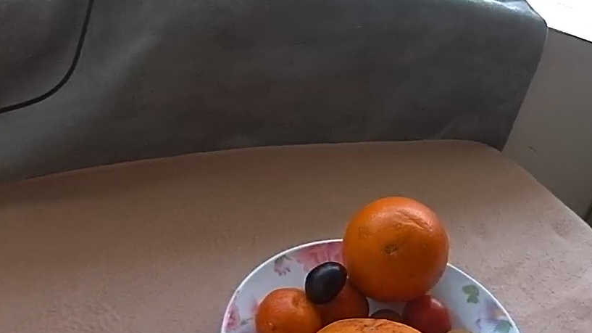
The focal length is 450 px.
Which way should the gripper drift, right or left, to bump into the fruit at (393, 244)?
right
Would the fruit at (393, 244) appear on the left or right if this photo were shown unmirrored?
right
